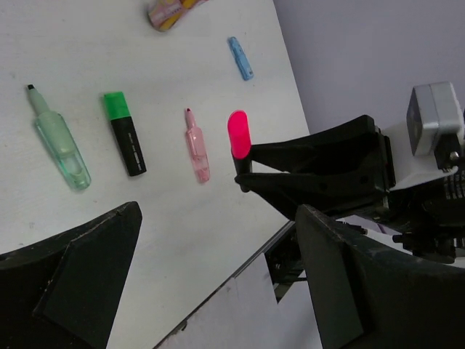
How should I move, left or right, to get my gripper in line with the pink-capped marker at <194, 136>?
left
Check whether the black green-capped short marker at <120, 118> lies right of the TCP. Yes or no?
no
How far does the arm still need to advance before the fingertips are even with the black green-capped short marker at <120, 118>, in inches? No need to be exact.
about 8 inches
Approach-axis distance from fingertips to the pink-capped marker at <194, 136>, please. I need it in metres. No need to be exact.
about 0.24 metres
